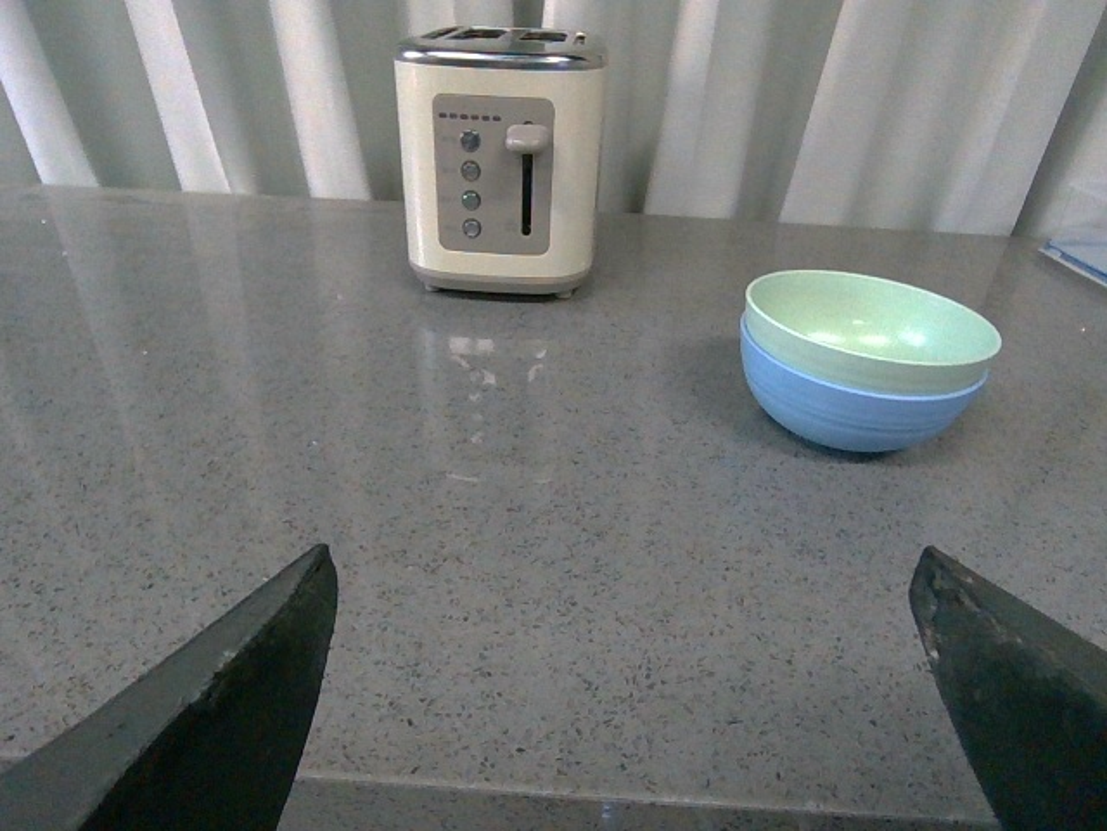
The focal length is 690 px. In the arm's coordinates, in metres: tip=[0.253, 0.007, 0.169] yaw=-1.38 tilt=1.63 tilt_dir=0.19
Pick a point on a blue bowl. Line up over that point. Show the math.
Blue bowl: pixel (836, 416)
Spot straight below the gripper: below the image
Offset right in the image ≈ 0.139 m
Offset up in the image ≈ 0.234 m
Image right, in the arm's axes = (cos(yaw), sin(yaw)) = (cos(-1.38), sin(-1.38)) = (0.190, -0.982)
Image up, in the arm's axes = (-sin(yaw), cos(yaw)) = (0.982, 0.190)
Move = offset right × image right + offset up × image up = 0.139 × (0.190, -0.982) + 0.234 × (0.982, 0.190) = (0.256, -0.092) m
Target = tip + move = (0.253, 0.007) + (0.256, -0.092) = (0.509, -0.085) m
Length of the move = √(0.256² + (-0.092)²) = 0.272 m
Lined up before moving (within 0.02 m)? 0.272 ≥ 0.02, so no
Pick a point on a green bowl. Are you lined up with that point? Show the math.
Green bowl: pixel (851, 329)
Spot straight below the gripper: below the image
Offset right in the image ≈ 0.187 m
Offset up in the image ≈ 0.340 m
Image right, in the arm's axes = (cos(yaw), sin(yaw)) = (cos(-1.38), sin(-1.38)) = (0.190, -0.982)
Image up, in the arm's axes = (-sin(yaw), cos(yaw)) = (0.982, 0.190)
Move = offset right × image right + offset up × image up = 0.187 × (0.190, -0.982) + 0.340 × (0.982, 0.190) = (0.369, -0.119) m
Target = tip + move = (0.253, 0.007) + (0.369, -0.119) = (0.622, -0.112) m
Length of the move = √(0.369² + (-0.119)²) = 0.388 m
Lined up (within 0.02 m)? 0.388 ≥ 0.02, so no
